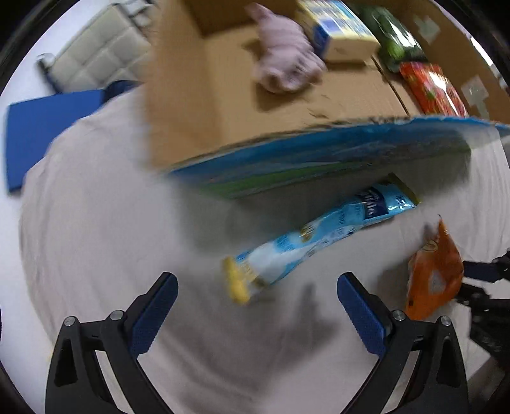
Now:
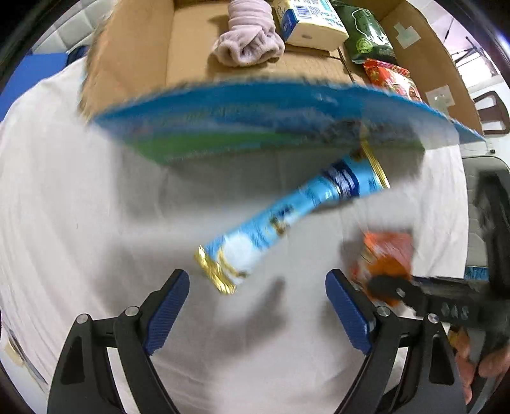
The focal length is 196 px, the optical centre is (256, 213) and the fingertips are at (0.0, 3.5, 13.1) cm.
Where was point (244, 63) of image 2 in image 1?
[292, 89]
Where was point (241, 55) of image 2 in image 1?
[286, 82]
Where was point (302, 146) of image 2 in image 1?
[361, 169]
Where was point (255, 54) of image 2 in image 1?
[299, 79]
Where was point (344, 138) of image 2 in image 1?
[399, 156]
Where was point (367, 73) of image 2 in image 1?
[405, 79]
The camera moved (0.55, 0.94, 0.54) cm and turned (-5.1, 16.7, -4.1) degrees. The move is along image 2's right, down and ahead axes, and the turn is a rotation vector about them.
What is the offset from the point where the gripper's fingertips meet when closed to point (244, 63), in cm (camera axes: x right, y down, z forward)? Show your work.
Match in image 1: (292, 89)
Lens distortion: too large to triangulate
Depth by eye ≈ 13.4 cm
Right of the camera ≈ -1.0 cm
Down from the camera ≈ -13.2 cm
Offset = (right, down, depth) − fingertips = (-1.0, -13.2, 13.4) − (0.0, 3.5, 13.1) = (-1.0, -16.7, 0.3) cm
Between the fingers? no
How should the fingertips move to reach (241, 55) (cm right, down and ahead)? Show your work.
Match in image 1: (286, 82)
Lens distortion: too large to triangulate
Depth by eye ≈ 12.7 cm
Right of the camera ≈ -1.3 cm
Down from the camera ≈ -13.5 cm
Offset = (right, down, depth) − fingertips = (-1.3, -13.5, 12.7) − (0.0, 3.5, 13.1) = (-1.3, -17.0, -0.4) cm
Between the fingers? no
